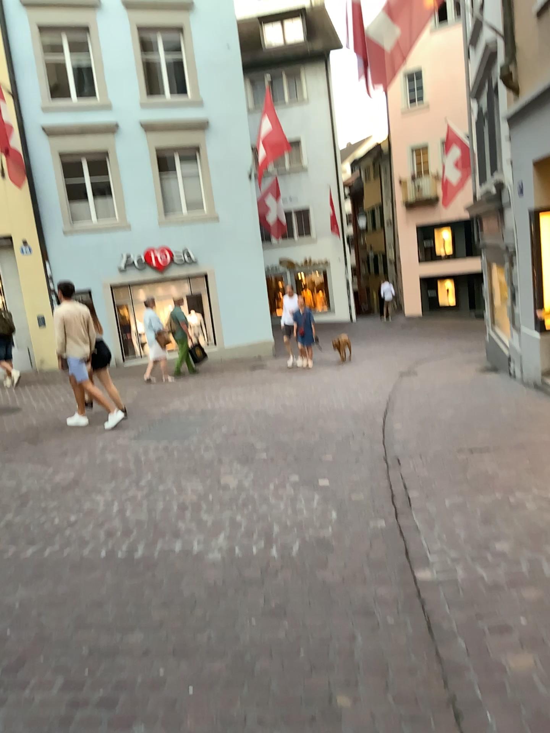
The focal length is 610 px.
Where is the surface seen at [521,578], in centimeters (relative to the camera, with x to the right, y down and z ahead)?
(117, 104, 287)

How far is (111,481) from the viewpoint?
15.9ft

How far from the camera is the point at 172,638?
101 inches

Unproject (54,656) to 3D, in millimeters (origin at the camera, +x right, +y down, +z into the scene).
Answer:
(-895, 1213, 2488)

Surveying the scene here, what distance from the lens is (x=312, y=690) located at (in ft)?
7.15

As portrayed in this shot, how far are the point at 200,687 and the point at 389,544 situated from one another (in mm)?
1514

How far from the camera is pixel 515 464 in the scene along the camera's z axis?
4.61m

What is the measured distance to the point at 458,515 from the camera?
3.74m

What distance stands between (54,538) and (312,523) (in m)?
1.58

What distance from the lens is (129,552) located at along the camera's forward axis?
346cm

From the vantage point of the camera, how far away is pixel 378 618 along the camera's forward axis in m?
2.65

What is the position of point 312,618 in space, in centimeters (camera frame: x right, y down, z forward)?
(17, 114, 267)

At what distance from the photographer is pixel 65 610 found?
9.39 ft

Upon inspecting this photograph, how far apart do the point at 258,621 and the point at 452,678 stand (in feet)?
2.80

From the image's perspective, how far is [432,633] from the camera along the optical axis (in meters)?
2.50
